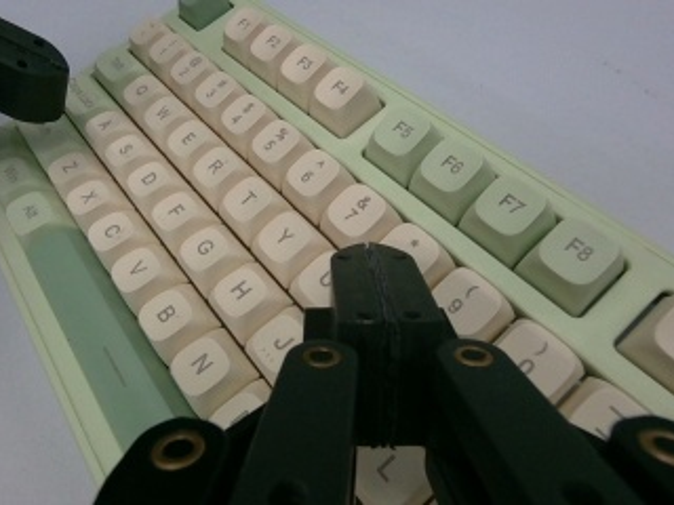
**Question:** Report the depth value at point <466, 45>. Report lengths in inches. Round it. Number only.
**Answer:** 8

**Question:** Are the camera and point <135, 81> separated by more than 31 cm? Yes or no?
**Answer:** No.

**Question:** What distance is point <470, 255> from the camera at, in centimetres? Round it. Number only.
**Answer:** 12

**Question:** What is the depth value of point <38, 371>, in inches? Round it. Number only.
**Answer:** 6

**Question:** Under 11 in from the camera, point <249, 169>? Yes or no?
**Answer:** Yes.

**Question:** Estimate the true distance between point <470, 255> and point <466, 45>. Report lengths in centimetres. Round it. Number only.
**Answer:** 13

